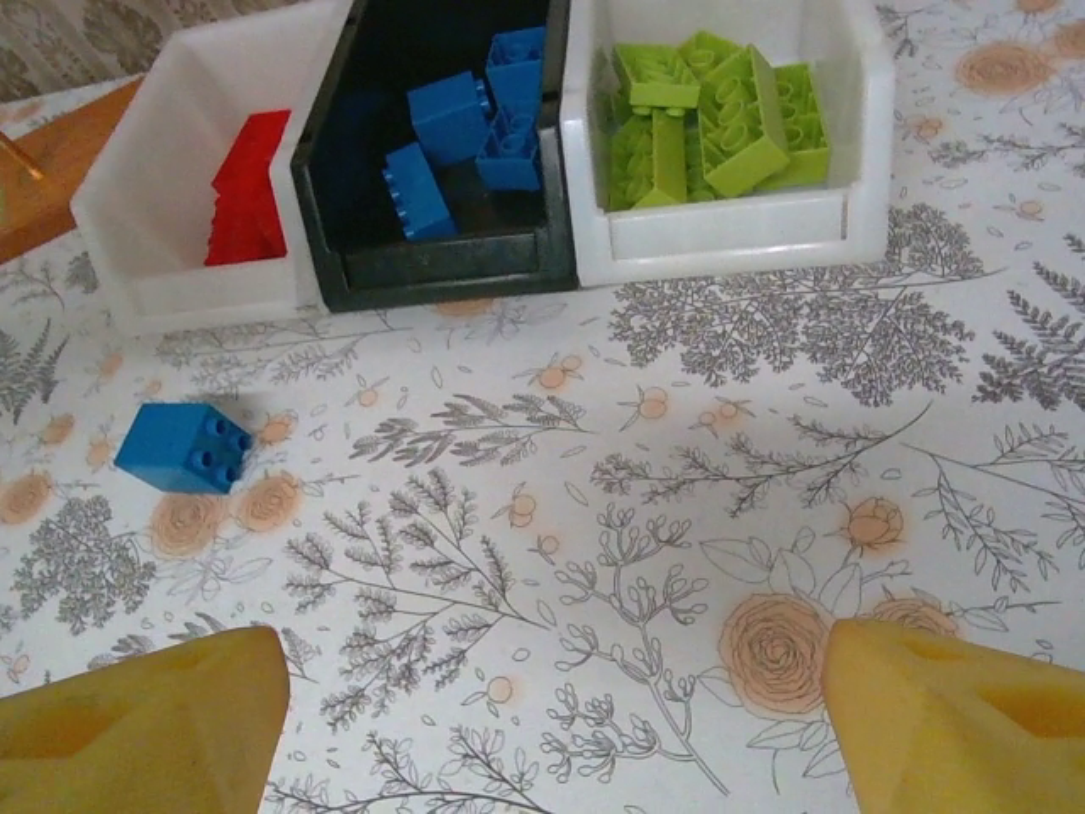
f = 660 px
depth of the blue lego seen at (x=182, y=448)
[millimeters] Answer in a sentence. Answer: From the lens, the blue lego seen at (x=182, y=448) is about 285 millimeters away.
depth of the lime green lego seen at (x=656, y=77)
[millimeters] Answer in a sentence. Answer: From the lens, the lime green lego seen at (x=656, y=77) is about 310 millimeters away.
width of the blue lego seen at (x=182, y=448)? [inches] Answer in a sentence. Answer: The true width of the blue lego seen at (x=182, y=448) is 2.0 inches.
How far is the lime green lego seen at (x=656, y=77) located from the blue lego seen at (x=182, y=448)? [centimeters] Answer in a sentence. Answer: From the lime green lego seen at (x=656, y=77) to the blue lego seen at (x=182, y=448) it is 27.3 centimeters.
